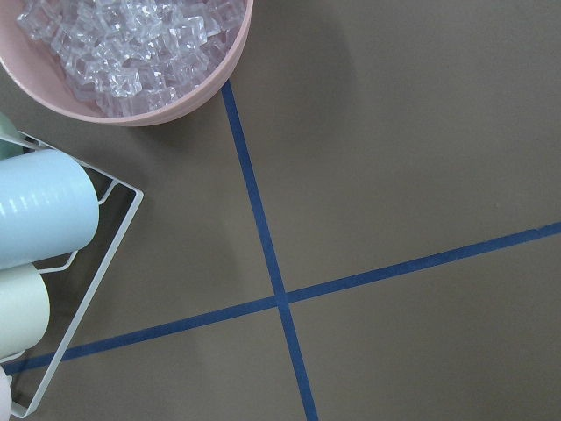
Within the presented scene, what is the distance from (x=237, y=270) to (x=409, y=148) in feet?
0.628

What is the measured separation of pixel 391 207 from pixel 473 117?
4.33 inches

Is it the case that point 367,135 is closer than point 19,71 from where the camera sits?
No

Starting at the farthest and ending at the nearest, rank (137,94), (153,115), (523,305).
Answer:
(523,305)
(137,94)
(153,115)

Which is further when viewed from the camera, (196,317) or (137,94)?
(196,317)

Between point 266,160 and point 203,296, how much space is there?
5.41 inches

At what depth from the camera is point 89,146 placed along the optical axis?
38.3 centimetres

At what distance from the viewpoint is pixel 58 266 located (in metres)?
0.375

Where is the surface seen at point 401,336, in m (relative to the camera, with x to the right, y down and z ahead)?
(0.107, 0.109, 0.360)

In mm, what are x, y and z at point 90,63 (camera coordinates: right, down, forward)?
(-150, -118, 321)

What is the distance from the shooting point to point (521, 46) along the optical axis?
0.369m

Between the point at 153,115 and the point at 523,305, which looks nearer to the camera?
the point at 153,115

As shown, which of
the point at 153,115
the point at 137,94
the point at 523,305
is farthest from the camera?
the point at 523,305

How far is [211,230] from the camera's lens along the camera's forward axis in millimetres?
373

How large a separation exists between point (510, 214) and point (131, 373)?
1.208 ft

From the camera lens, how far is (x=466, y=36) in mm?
372

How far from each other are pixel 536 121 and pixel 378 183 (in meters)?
0.152

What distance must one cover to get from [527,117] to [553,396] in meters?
0.245

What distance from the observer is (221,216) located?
373mm

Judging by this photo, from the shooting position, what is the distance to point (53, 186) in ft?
0.874

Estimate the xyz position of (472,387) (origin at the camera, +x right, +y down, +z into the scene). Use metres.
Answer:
(0.168, 0.152, 0.355)

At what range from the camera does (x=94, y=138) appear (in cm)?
38.4

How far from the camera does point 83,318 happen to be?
374mm
